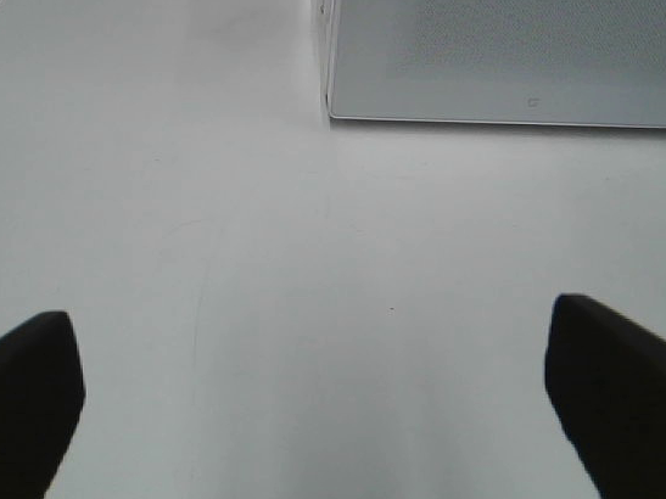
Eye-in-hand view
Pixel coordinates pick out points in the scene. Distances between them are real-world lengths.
The estimated distance from point (71, 351) to point (294, 330) is 29.9 cm.
Weighing point (56, 100) against point (199, 324) for camera distance, the nearer is point (199, 324).
A string stretched from point (410, 279) to point (199, 324) would measure 15.6 cm.
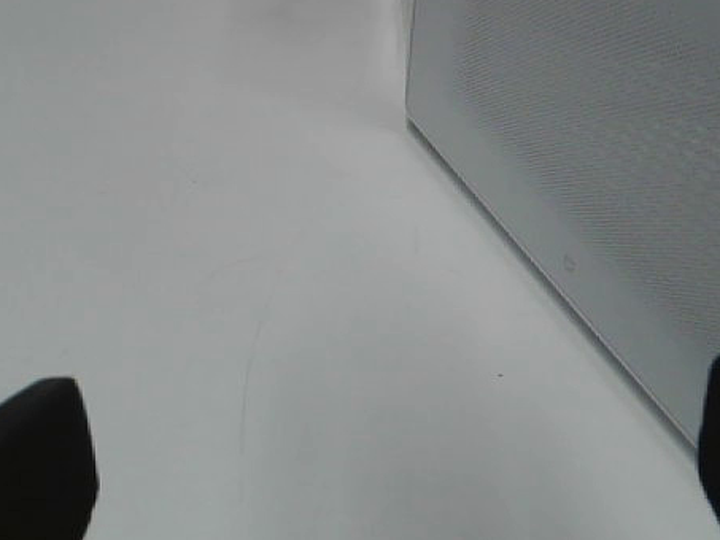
The estimated distance from point (129, 308) to point (326, 483) is 15.2 cm.
A string stretched from point (429, 334) to point (102, 459) would measure 17.8 cm.
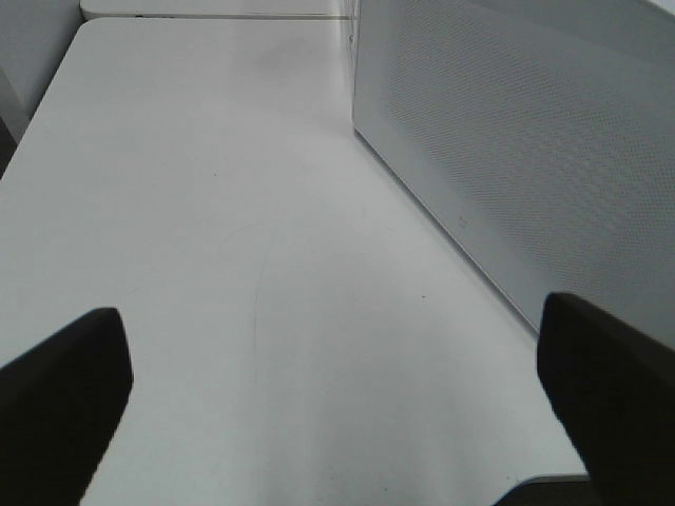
The estimated distance from point (347, 89) to point (550, 265) is 33.1 cm.
A string stretched from point (114, 441) to point (297, 214) would measure 22.7 cm.
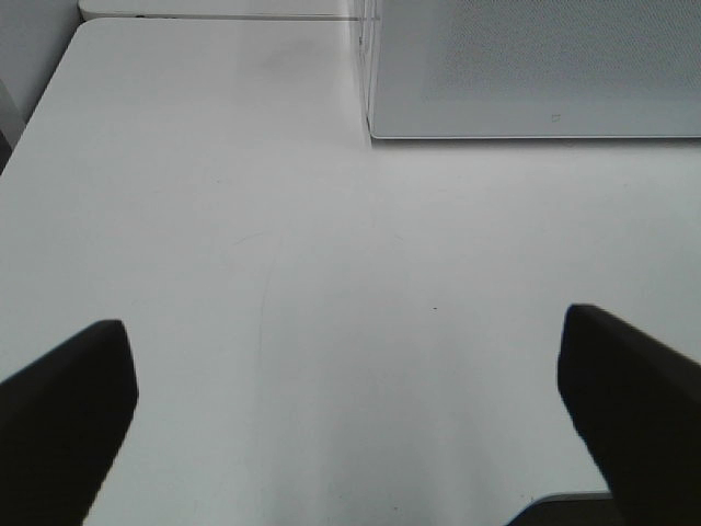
The estimated distance from point (194, 231) to point (122, 259) is 6.0 cm.
A string stretched from point (85, 219) to point (364, 409) would measure 28.8 cm.
